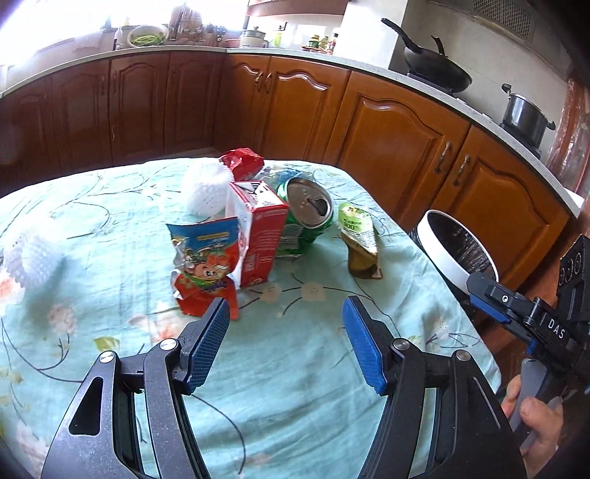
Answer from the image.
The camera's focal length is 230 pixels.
1. What's the z-distance of the green can at pixel column 304, row 221 from the camera?
19.2cm.
2. How far does the camera sit from the point at column 362, row 54?
77.0cm.
3. How far is the red carton at pixel column 263, row 240 from me, looking through this camera?
17.5cm.
